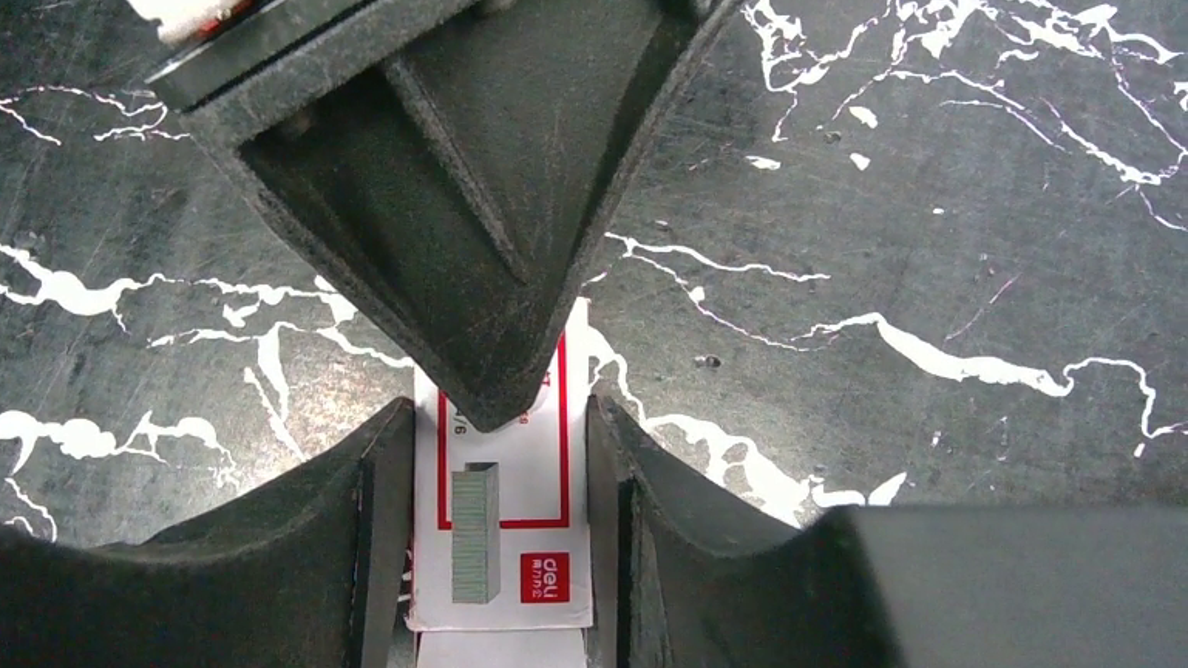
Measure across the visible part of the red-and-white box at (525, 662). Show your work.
Real size ≈ 3.6 cm
Endpoints: (417, 662), (586, 662)
Size in the image = 586 - 417 = 169 px
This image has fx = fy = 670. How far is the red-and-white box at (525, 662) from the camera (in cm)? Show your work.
Depth = focal length · real size / size in the image = 670 · 3.6 / 169 = 14.3 cm
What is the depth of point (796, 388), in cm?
15.7
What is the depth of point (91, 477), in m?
0.15
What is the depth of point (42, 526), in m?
0.15
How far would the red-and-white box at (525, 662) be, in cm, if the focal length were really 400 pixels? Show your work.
Depth = focal length · real size / size in the image = 400 · 3.6 / 169 = 8.5 cm
